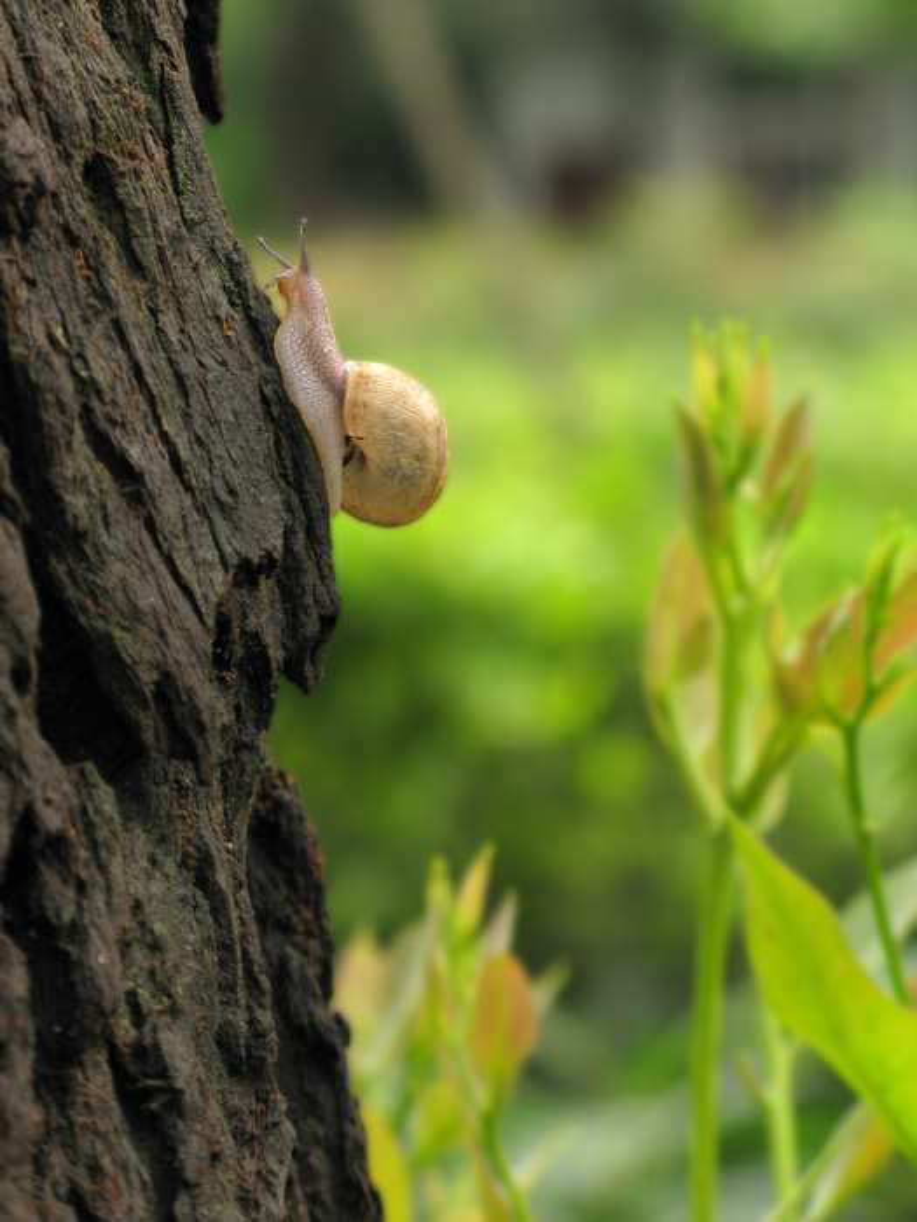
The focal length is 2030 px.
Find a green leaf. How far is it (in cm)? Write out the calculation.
Position in the image: (678, 627)
Endpoints: (662, 732), (689, 535)
Apparent size = sqrt((689 - 662)^2 + (732 - 535)^2) = 199 px
Actual size: about 2.7 cm
Depth = focal length * actual size / apparent size = 2030 * 2.7 / 199 = 27.5 cm
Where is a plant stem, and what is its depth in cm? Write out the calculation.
Position in the image: (872, 858)
Endpoints: (844, 725), (903, 1004)
Apparent size = sqrt((903 - 844)^2 + (1004 - 725)^2) = 285 px
Actual size: about 3.5 cm
Depth = focal length * actual size / apparent size = 2030 * 3.5 / 285 = 24.9 cm
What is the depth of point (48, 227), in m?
0.20
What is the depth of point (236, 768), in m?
0.22
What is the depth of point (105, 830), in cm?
20.1
